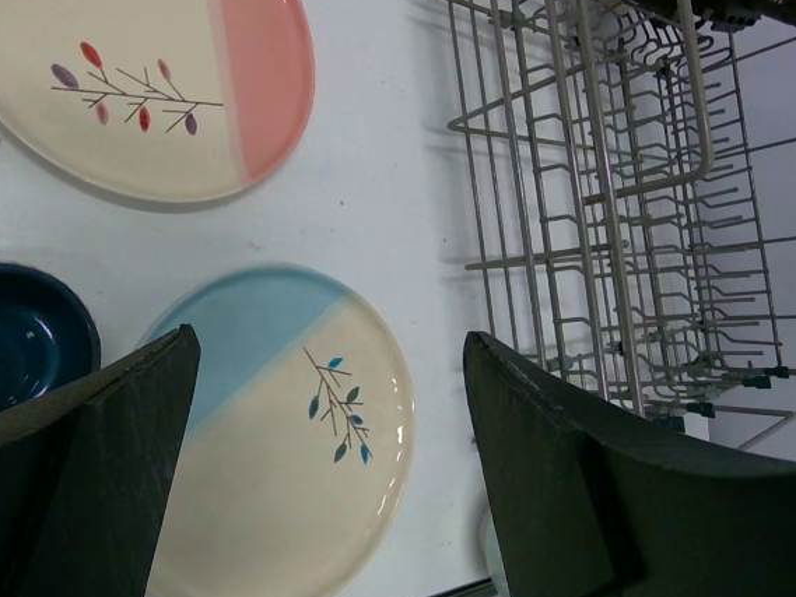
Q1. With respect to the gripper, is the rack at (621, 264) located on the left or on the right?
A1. right

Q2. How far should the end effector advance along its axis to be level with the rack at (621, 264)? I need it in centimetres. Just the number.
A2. 12.3

